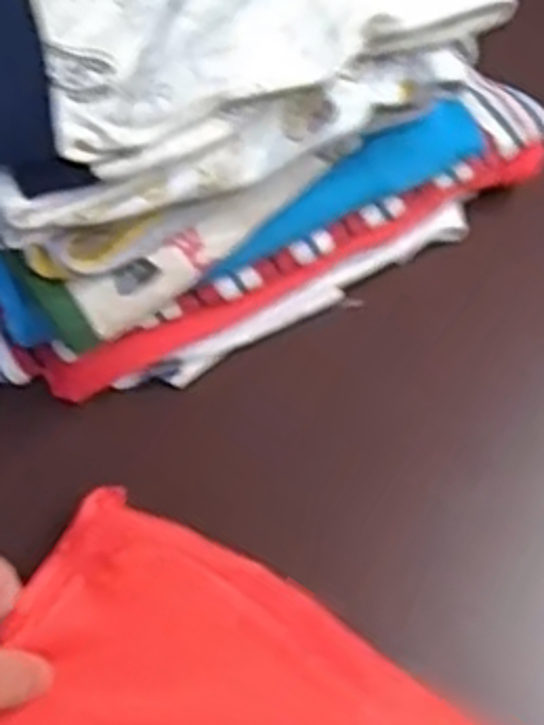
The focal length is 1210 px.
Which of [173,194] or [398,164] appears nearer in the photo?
[173,194]

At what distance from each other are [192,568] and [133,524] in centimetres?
3.6

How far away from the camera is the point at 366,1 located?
0.499 meters

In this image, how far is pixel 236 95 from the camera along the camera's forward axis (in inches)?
19.64

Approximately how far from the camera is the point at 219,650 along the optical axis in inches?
23.02

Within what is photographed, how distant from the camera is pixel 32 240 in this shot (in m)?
0.537

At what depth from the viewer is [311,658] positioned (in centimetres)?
57.9

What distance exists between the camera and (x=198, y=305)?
613 millimetres

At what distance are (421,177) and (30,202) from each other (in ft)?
0.653

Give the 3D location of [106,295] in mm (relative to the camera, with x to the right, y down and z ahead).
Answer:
(-76, -31, 564)

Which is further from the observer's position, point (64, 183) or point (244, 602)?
point (244, 602)

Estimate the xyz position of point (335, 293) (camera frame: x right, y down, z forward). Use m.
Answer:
(0.034, -0.038, 0.654)

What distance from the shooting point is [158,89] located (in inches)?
19.52

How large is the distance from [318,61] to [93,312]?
6.15 inches

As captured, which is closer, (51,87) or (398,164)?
(51,87)

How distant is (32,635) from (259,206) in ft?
0.749

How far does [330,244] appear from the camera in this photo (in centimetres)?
61.4

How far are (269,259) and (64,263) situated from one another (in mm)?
107

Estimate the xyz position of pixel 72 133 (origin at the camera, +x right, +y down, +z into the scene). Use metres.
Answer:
(-0.079, -0.091, 0.485)

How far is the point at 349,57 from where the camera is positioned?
1.658ft

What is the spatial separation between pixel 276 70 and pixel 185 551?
23.9cm
